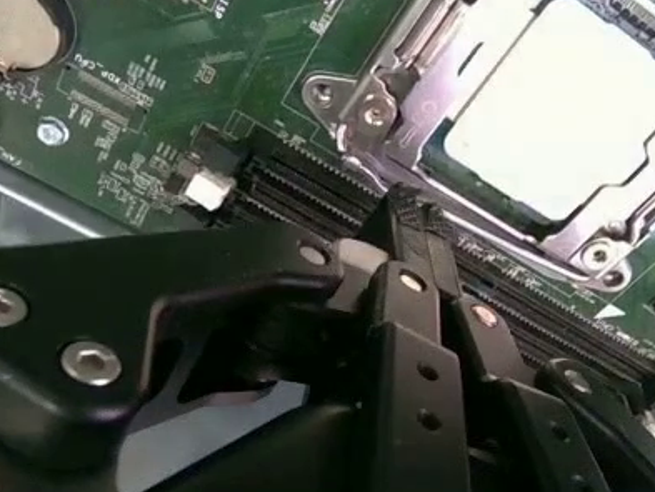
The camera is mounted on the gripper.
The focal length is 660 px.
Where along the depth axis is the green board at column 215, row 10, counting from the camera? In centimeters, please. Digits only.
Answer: 15.1
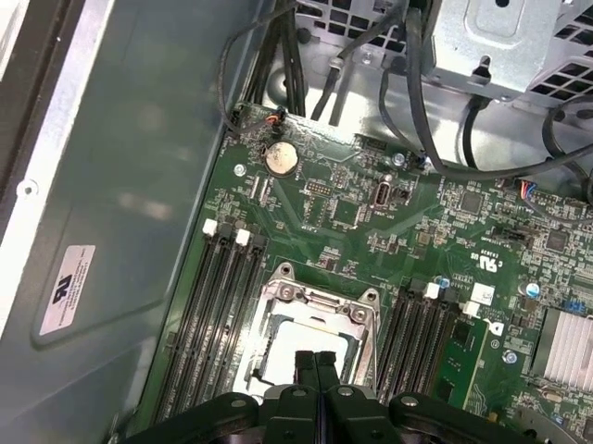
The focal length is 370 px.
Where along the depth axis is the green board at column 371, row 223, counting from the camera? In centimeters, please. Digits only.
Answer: 23.1
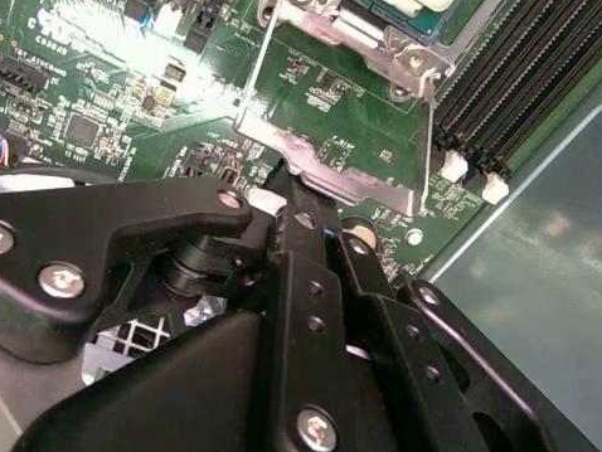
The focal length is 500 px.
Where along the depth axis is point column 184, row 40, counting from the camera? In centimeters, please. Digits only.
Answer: 17.3
